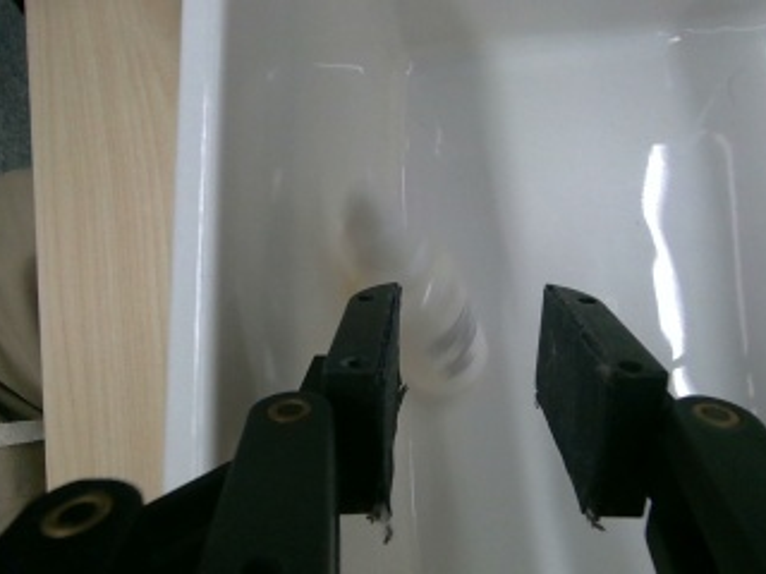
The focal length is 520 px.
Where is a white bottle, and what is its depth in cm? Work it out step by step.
Position in the image: (388, 257)
Endpoints: (358, 200), (463, 385)
Size in pixels = √((463 − 358)² + (385 − 200)²) = 213 px
Physical size ≈ 8.0 cm
Distance = focal length × physical size ÷ size in pixels = 520 × 8.0 ÷ 213 = 19.5 cm
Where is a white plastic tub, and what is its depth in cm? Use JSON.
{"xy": [649, 151], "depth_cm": 19.6}
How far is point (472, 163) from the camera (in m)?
0.20
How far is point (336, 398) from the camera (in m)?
0.07
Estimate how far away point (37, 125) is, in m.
0.23
